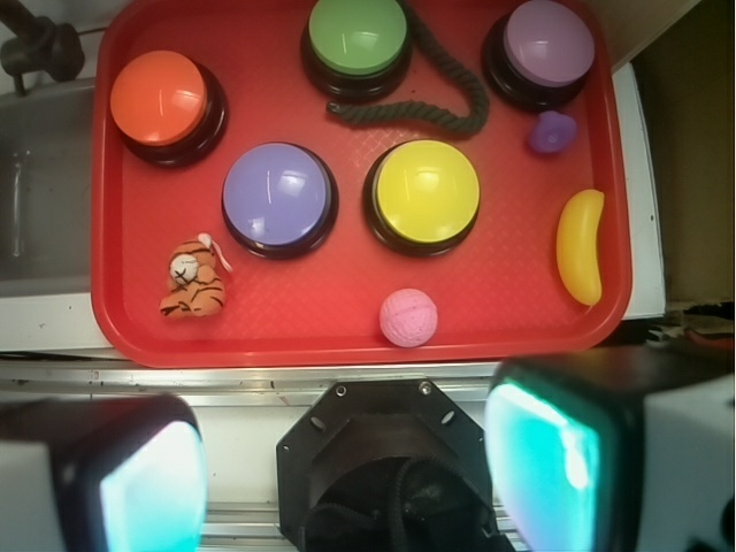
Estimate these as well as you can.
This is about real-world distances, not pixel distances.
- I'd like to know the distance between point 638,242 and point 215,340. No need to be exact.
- About 34 cm
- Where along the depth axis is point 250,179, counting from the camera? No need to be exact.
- About 25 cm
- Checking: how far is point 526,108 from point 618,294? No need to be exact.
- About 16 cm
